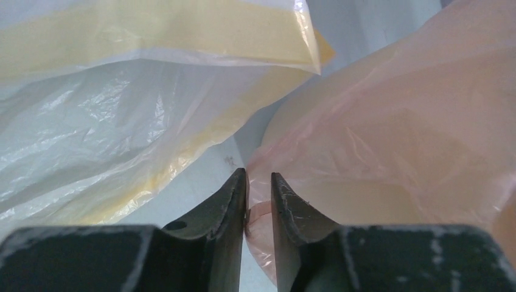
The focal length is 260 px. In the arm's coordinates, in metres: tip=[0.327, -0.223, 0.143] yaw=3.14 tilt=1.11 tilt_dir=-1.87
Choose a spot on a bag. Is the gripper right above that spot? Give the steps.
Bag: pixel (137, 78)
Going straight down, the gripper lands at: (190, 181)
Gap right in the image ≈ -0.057 m
Gap up in the image ≈ 0.089 m
Image right, in the arm's axes = (cos(yaw), sin(yaw)) = (cos(3.14), sin(3.14)) = (-1.000, 0.002)
Image up, in the arm's axes = (-sin(yaw), cos(yaw)) = (-0.002, -1.000)
Move = gap right × image right + gap up × image up = -0.057 × (-1.000, 0.002) + 0.089 × (-0.002, -1.000) = (0.057, -0.089) m
New position = tip + move = (0.327, -0.223) + (0.057, -0.089) = (0.384, -0.312) m
Length of the move = √(0.057² + (-0.089)²) = 0.106 m
Lined up (within 0.02 m)? 0.106 ≥ 0.02, so no
